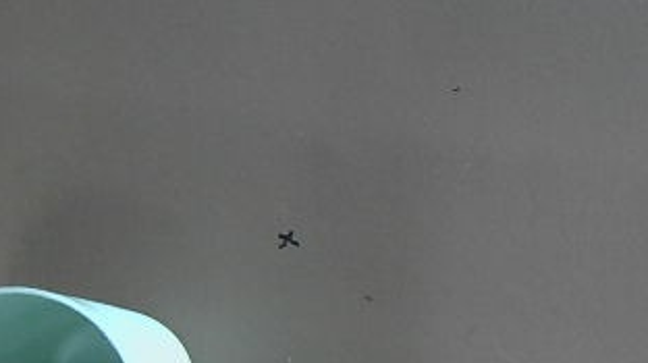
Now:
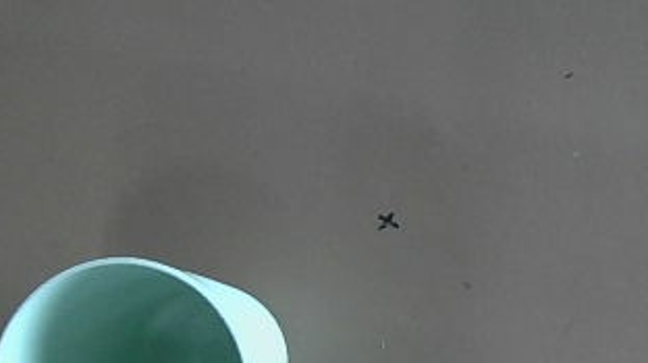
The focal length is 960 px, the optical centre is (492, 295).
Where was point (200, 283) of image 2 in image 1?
[91, 308]
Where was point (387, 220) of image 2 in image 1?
[287, 239]
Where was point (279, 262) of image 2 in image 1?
[182, 284]
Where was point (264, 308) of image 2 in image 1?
[167, 329]
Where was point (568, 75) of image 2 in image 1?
[455, 89]
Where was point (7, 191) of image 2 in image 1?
out of view
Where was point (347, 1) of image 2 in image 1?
[237, 26]
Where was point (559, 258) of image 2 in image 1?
[456, 266]
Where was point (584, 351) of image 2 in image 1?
[486, 356]
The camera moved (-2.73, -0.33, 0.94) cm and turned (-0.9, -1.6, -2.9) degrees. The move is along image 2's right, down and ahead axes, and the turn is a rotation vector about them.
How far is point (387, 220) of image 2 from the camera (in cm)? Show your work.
Match in image 1: (287, 239)
Lens distortion: small
Without the rotation = (287, 239) rotated by (0.9, 1.6, 2.9) degrees = (318, 215)
Disparity in x = 318 − 387 = -69 px
Pixels from centre = 318 − 492 = -174 px
Depth = (focal length × move right − pixels from centre × move ahead) ÷ disparity = (960 × (-2.73) − (-174) × 0.94) ÷ (-69) = (-2620.8 − (-163.56)) ÷ (-69) = -2457.24 ÷ (-69) = 35.6 cm
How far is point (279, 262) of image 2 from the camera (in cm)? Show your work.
Match in image 1: (182, 284)
Lens distortion: small
Without the rotation = (182, 284) rotated by (0.9, 1.6, 2.9) degrees = (213, 254)
Disparity in x = 213 − 279 = -66 px
Pixels from centre = 213 − 492 = -279 px
Depth = (focal length × move right − pixels from centre × move ahead) ÷ disparity = (960 × (-2.73) − (-279) × 0.94) ÷ (-66) = (-2620.8 − (-262.26)) ÷ (-66) = -2358.54 ÷ (-66) = 35.7 cm
